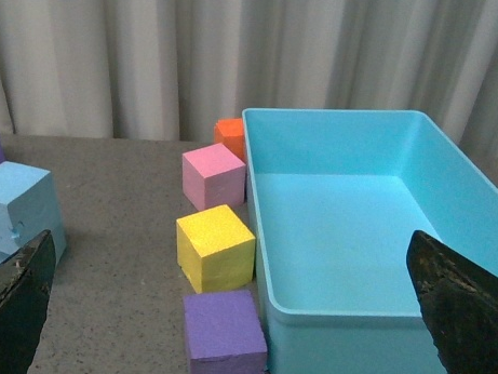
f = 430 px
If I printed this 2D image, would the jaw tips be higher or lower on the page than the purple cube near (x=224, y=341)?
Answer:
higher
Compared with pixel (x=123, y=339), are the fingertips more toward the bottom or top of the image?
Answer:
top
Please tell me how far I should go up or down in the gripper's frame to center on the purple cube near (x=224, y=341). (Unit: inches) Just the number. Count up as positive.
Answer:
-8.6
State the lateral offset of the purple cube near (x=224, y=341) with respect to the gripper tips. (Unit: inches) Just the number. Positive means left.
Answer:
-0.8
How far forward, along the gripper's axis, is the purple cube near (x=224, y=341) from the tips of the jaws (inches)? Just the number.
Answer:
5.1
